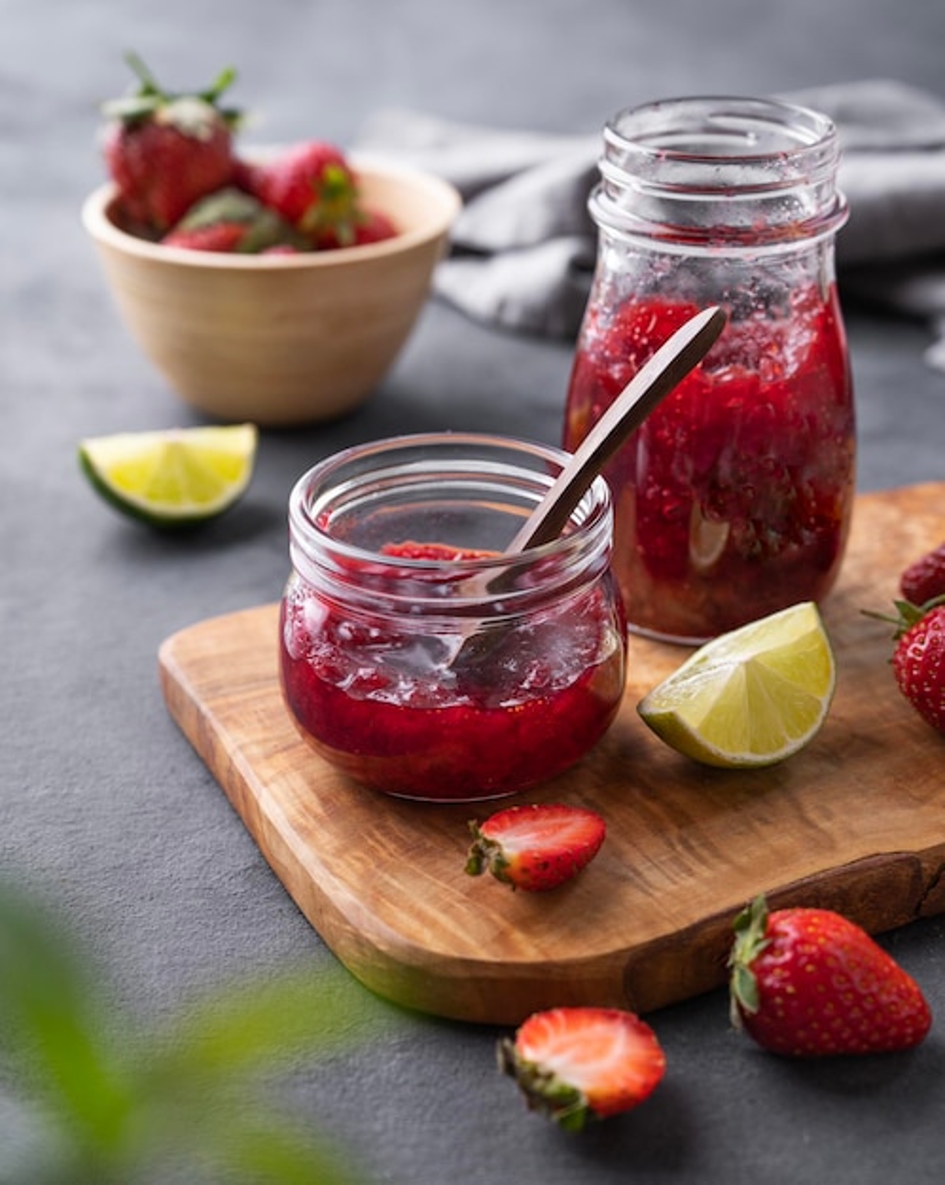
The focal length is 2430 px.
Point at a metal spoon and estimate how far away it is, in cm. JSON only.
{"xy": [606, 445], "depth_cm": 57.3}
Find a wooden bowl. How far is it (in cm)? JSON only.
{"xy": [279, 307], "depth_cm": 77.8}
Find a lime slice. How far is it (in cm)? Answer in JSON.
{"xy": [748, 691], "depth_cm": 58.4}
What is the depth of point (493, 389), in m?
0.857
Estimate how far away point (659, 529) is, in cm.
63.2
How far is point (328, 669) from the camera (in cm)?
57.1
